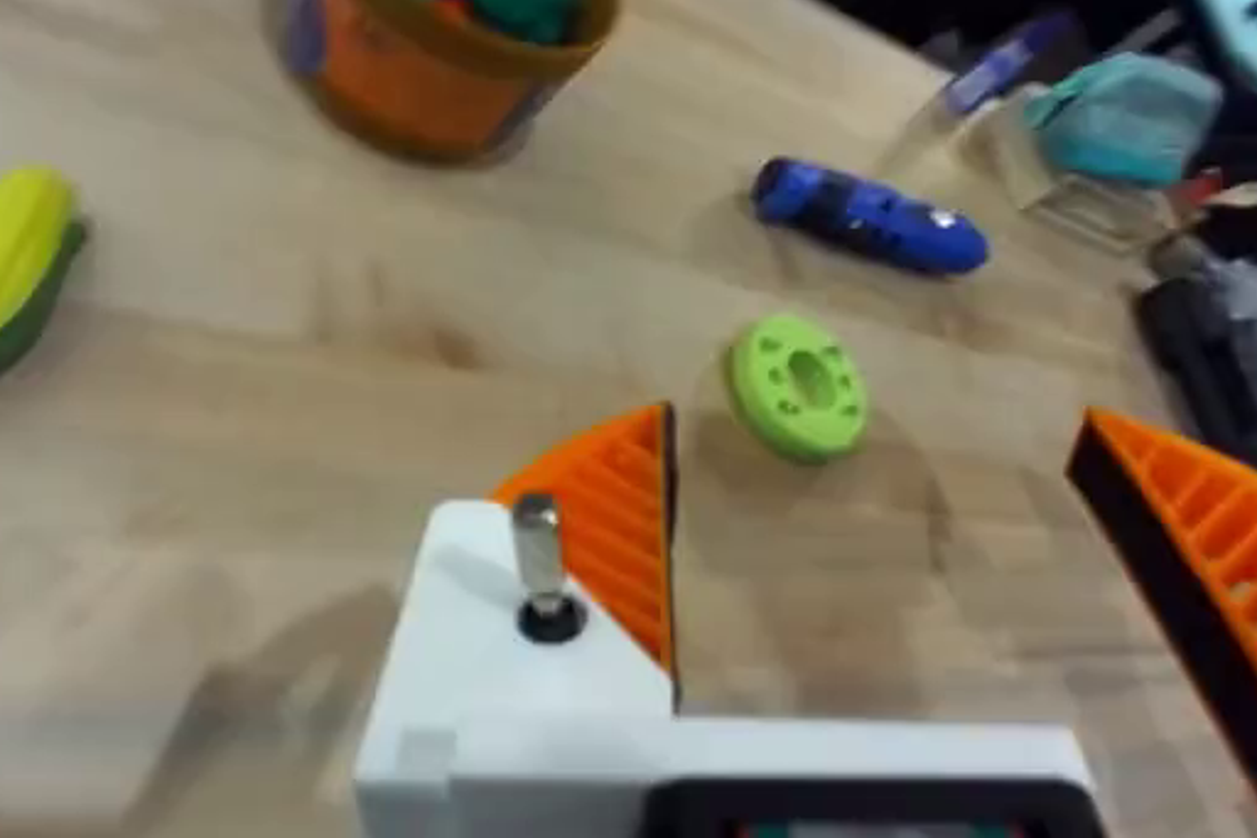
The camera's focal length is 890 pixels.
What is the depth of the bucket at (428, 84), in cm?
41.0
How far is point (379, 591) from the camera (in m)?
0.34
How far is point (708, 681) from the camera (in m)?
0.42
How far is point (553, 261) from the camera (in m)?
0.46
